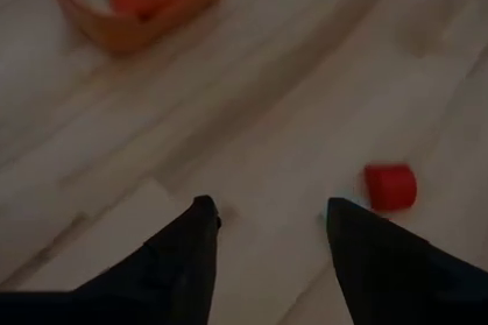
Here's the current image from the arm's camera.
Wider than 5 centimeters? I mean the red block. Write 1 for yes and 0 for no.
0
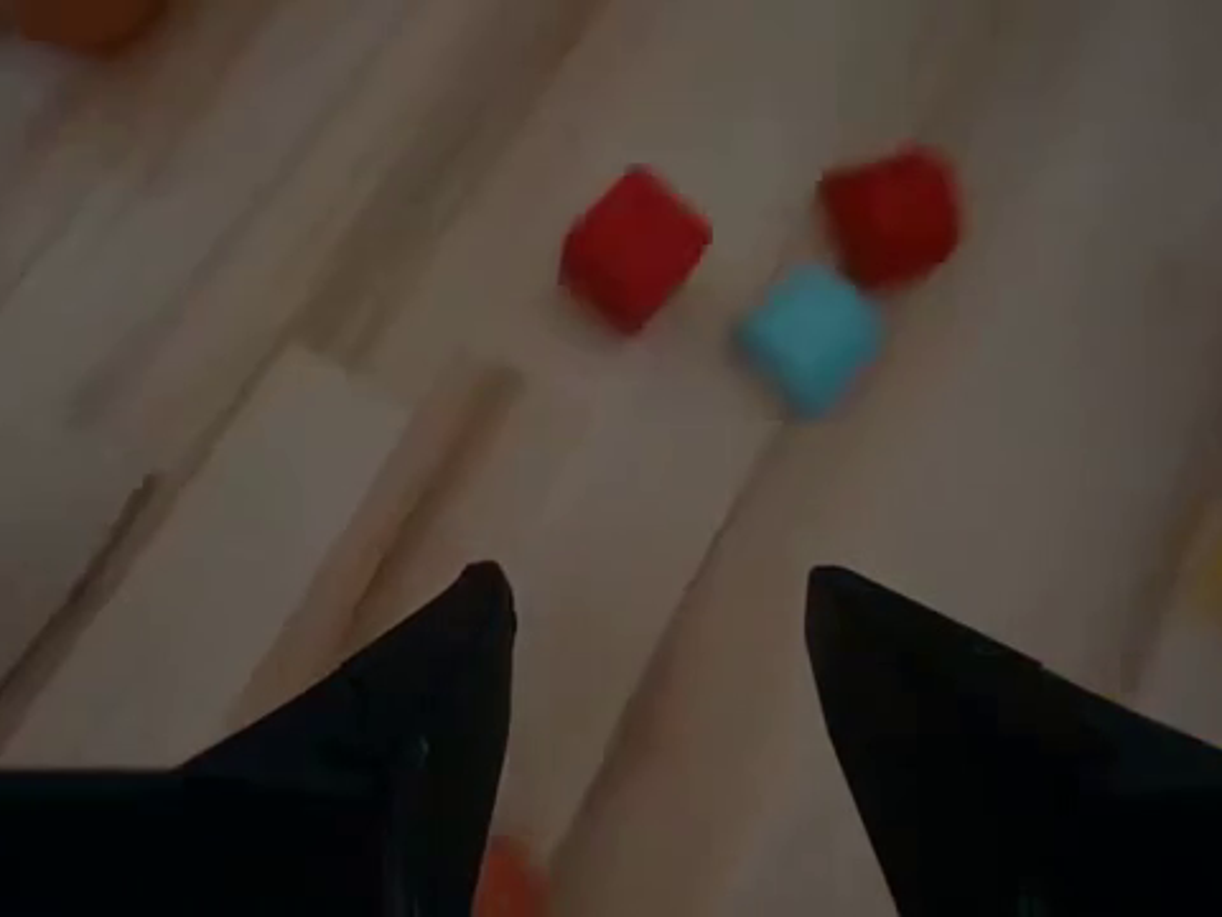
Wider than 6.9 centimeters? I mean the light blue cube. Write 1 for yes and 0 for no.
0
